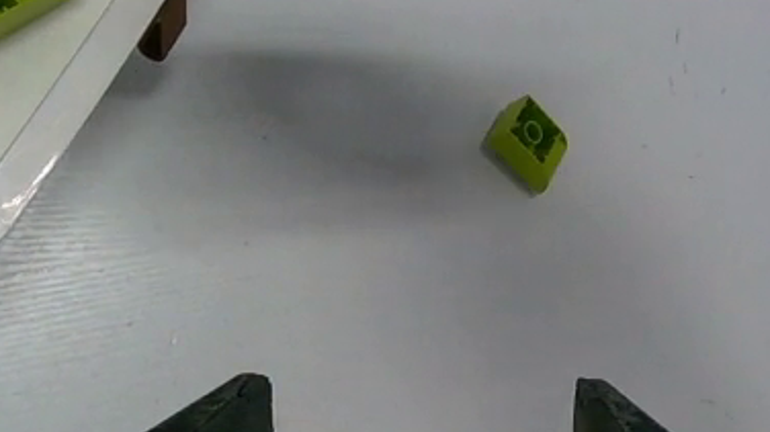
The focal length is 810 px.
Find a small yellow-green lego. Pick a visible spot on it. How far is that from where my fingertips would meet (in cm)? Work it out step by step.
Where the fingertips would meet: at (418, 395), depth ≈ 14.9 cm
Small yellow-green lego: at (525, 138), depth ≈ 46.1 cm
Forward = object depth − fingertip depth = 46.1 − 14.9 = 31.2 cm
Right of the fingertips ≈ 5.0 cm
Down from the fingertips ≈ -11.2 cm
Total distance = √(forward² + right² + down²) = √(31.2² + 5.0² + (-11.2)²) = 33.5 cm
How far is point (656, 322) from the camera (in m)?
0.534
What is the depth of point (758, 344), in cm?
59.8
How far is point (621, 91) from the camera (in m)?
0.549
